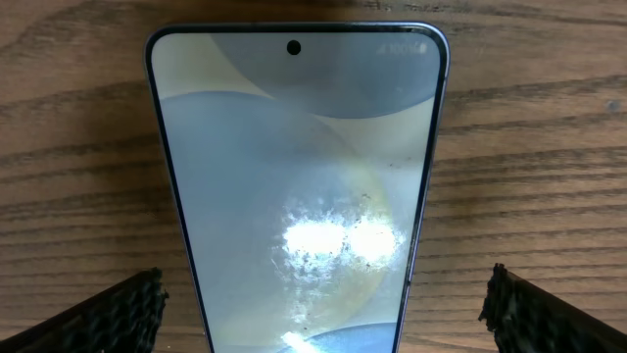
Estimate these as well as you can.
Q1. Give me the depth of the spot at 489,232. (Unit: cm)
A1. ~11 cm

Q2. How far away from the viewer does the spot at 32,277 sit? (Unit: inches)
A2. ~5 in

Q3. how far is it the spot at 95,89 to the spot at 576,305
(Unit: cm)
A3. ~19 cm

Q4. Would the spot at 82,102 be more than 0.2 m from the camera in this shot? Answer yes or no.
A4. no

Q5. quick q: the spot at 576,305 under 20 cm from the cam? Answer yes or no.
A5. yes

